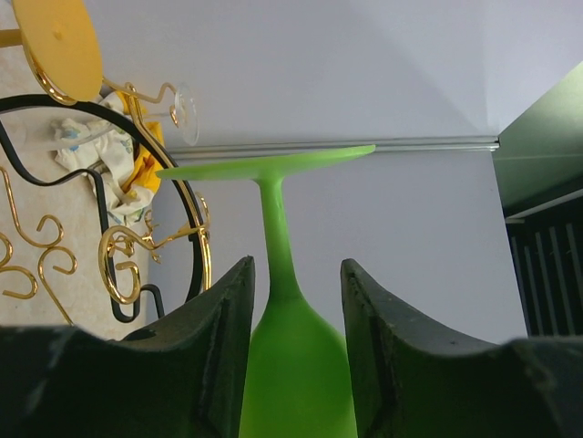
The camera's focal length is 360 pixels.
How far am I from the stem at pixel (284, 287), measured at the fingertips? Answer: approximately 2.0 cm
